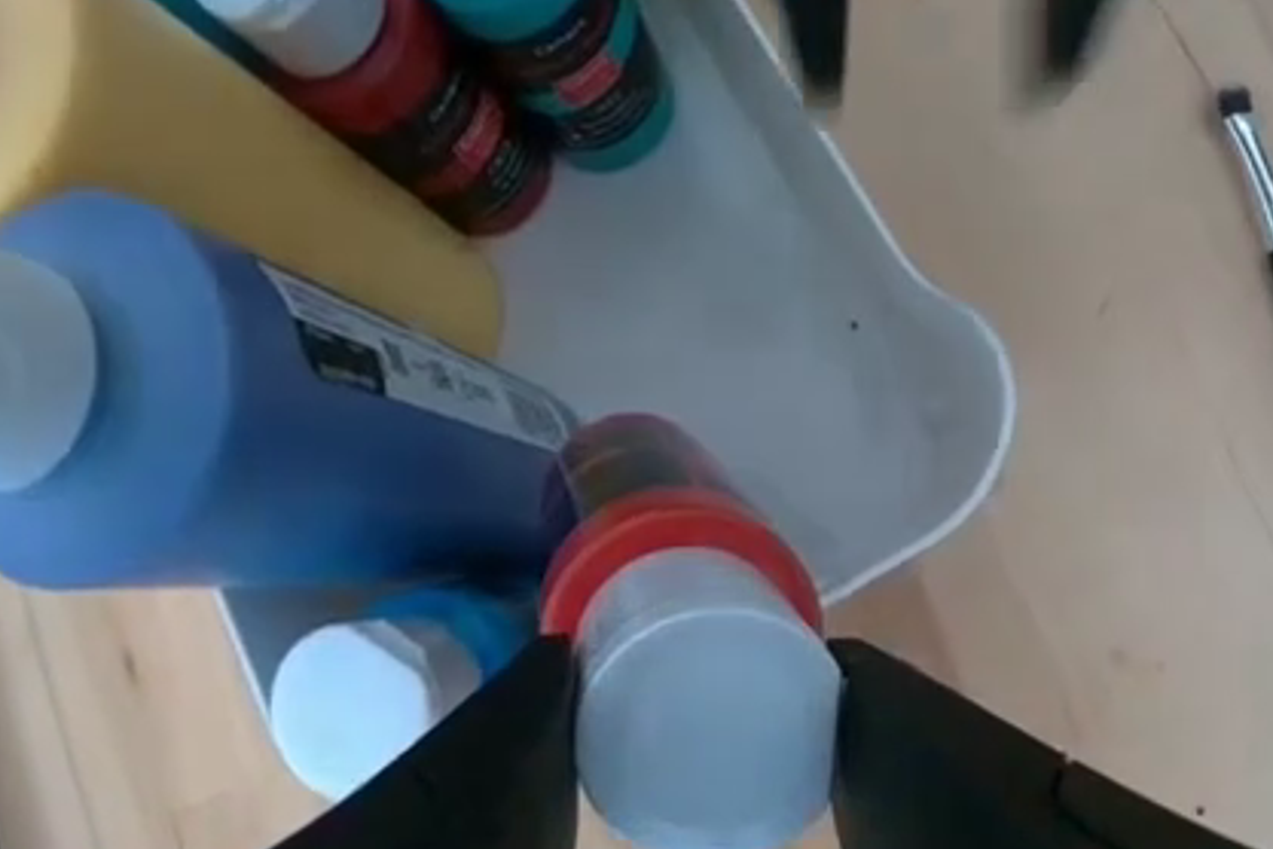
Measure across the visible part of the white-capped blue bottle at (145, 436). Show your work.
Real span ≈ 4.6 cm
Edge pixels: (142, 205), (147, 583)
Span in pixels = √((147 - 142)² + (583 - 205)²) = 378 px
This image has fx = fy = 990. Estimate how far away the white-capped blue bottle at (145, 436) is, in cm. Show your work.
Depth = focal length · real span / span in pixels = 990 · 4.6 / 378 = 12.0 cm
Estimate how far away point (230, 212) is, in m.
0.15
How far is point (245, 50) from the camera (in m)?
0.18
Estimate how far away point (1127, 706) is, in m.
0.21
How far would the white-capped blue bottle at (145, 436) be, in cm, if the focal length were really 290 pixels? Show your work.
Depth = focal length · real span / span in pixels = 290 · 4.6 / 378 = 3.5 cm
